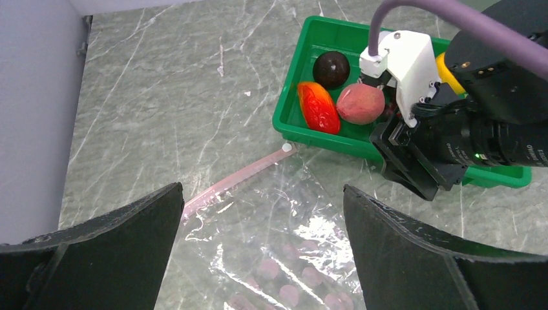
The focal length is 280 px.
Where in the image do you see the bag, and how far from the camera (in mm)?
(304, 259), 405 mm

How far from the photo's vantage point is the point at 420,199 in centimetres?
43.4

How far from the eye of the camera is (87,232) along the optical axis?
8.3 cm

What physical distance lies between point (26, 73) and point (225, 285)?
0.462m

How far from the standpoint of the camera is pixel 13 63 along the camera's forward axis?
0.427 metres

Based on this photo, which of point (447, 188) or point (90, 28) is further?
point (90, 28)

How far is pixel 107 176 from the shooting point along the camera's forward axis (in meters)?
0.464

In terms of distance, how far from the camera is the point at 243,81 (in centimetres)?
53.1

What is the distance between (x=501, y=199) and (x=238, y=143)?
0.429 meters

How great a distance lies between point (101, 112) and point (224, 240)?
0.338 m

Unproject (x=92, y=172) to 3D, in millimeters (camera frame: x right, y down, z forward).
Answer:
(-306, 27, 468)

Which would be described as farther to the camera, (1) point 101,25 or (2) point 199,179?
(1) point 101,25

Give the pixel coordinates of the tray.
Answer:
[291,119]

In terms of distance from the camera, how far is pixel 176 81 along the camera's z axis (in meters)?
0.537

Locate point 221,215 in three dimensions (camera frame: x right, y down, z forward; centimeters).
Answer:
(-8.0, 9.1, 43.3)

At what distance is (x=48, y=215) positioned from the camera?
44.5 cm

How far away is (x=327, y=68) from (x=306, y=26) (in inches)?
3.80

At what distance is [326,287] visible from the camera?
390mm

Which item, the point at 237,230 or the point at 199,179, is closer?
the point at 237,230
